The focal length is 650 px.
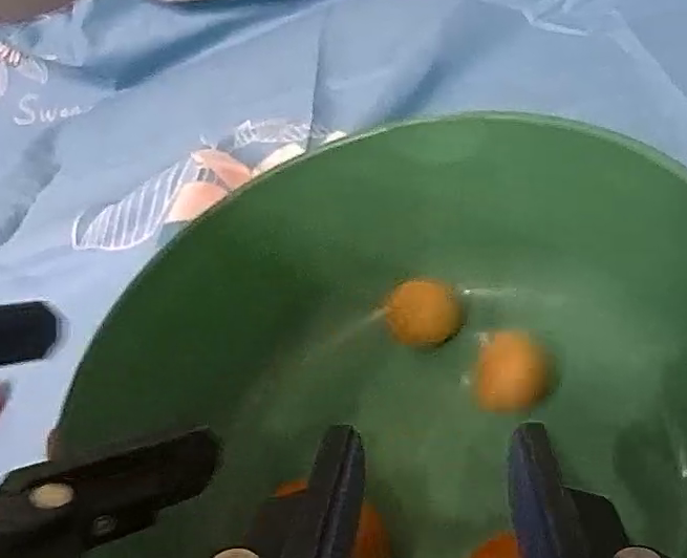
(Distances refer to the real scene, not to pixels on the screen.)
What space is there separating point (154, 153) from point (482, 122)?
0.30 meters

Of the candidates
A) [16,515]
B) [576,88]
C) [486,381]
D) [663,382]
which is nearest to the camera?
[16,515]

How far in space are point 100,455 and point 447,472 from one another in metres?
0.12

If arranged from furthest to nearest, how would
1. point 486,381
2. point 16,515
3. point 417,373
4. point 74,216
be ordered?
point 74,216
point 417,373
point 486,381
point 16,515

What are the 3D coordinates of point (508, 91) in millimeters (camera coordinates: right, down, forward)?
(93, -108, 353)

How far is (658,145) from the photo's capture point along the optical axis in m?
0.28

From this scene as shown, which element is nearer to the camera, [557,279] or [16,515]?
[16,515]

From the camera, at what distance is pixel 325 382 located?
24.6 centimetres

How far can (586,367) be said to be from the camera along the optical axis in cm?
20.8

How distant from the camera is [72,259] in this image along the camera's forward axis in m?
0.37

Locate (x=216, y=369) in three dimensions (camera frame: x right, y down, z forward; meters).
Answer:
(-0.048, 0.034, 0.238)

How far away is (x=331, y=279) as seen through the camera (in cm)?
25.2

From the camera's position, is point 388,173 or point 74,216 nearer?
point 388,173

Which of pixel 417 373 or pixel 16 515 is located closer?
pixel 16 515

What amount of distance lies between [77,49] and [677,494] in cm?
59.3

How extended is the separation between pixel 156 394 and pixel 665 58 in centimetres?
32.8

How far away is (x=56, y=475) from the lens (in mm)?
110

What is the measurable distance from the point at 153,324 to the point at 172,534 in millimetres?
71

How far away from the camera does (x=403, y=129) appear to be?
226 millimetres

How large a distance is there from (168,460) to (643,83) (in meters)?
0.32

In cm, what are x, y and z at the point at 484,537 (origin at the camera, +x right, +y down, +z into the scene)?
(4.2, 8.0, 18.6)

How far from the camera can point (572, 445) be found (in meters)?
0.19

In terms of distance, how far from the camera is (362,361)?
0.811ft
